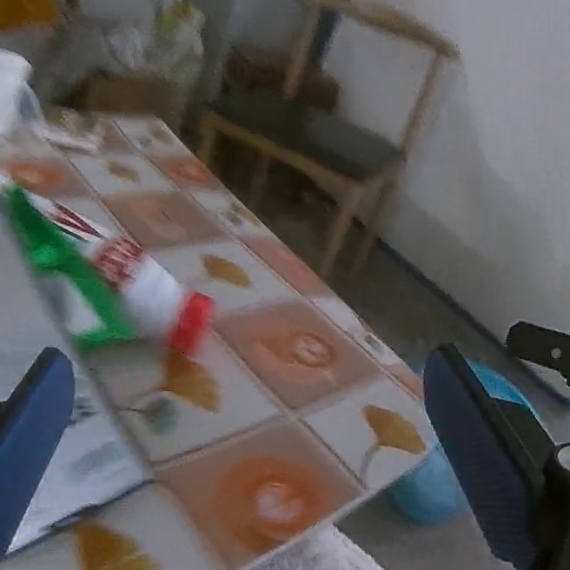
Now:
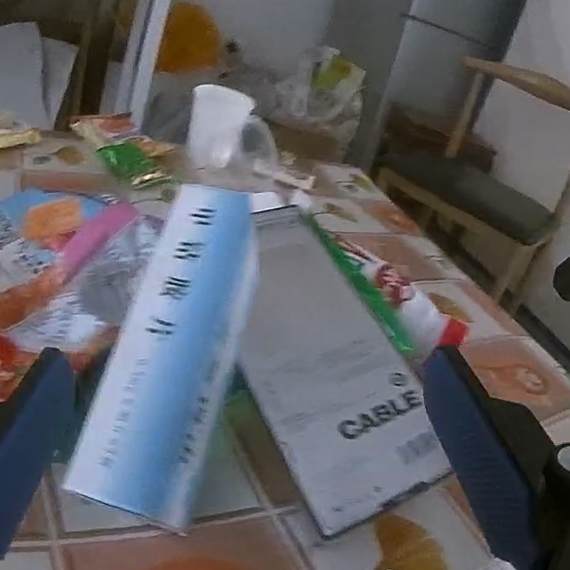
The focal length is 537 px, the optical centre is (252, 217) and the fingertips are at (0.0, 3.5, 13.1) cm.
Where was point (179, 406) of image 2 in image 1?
out of view
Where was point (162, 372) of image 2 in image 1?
out of view
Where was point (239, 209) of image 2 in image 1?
out of view
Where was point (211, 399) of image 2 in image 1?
out of view
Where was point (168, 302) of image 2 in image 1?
out of view
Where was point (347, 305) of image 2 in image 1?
[25, 300]
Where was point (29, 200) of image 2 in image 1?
out of view
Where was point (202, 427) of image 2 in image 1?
out of view
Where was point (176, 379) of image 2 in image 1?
out of view
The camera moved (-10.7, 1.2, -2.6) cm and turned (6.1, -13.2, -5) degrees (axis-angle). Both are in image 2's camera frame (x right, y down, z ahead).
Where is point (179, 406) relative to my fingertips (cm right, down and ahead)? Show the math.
Same point in image 1: out of view, so can't triangulate
Depth by eye: about 17.0 cm
Right of the camera: about -2.4 cm
Down from the camera: about 6.3 cm
From the fingertips = (right, down, depth) - fingertips = (-2.4, 6.3, 17.0) - (0.0, 3.5, 13.1) = (-2.4, 2.8, 3.9) cm
Between the fingers? no
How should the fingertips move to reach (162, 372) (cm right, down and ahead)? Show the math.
Same point in image 1: out of view, so can't triangulate
Depth by eye: about 17.4 cm
Right of the camera: about -3.0 cm
Down from the camera: about 5.2 cm
From the fingertips = (right, down, depth) - fingertips = (-3.0, 5.2, 17.4) - (0.0, 3.5, 13.1) = (-3.0, 1.7, 4.3) cm
Between the fingers? no
